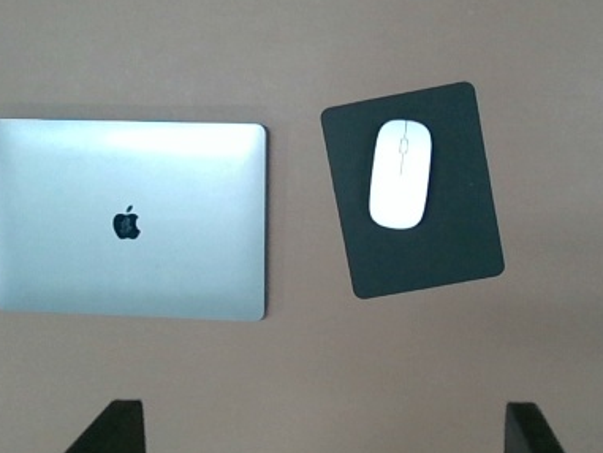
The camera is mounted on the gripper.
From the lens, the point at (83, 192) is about 684 mm away.
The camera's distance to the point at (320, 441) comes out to 691 mm.
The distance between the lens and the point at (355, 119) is 640 mm.
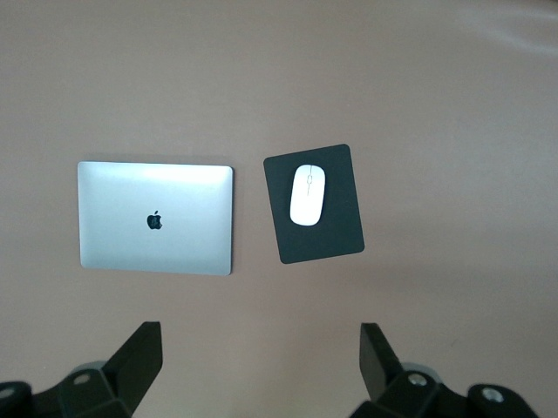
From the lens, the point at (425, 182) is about 631 mm away.
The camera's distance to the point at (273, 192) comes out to 643 mm.
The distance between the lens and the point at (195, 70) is 626 mm.
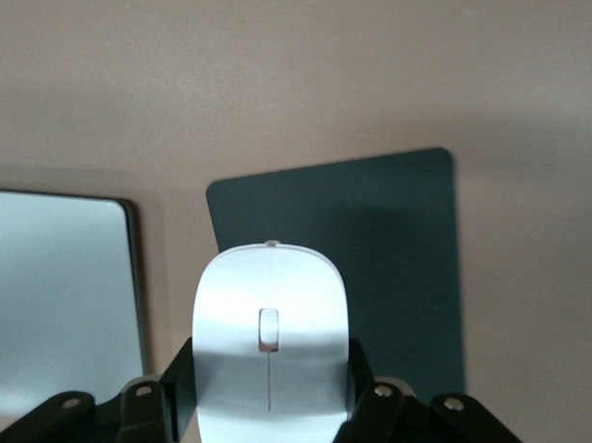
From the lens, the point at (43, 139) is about 263 mm away.
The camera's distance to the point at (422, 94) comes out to 219 mm.
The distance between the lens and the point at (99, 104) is 250 mm.
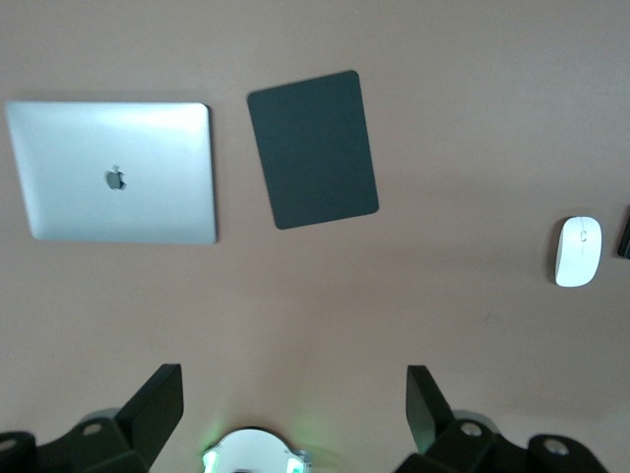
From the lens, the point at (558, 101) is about 534 mm away.
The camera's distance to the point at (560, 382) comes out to 658 mm.
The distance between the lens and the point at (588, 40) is 511 mm.
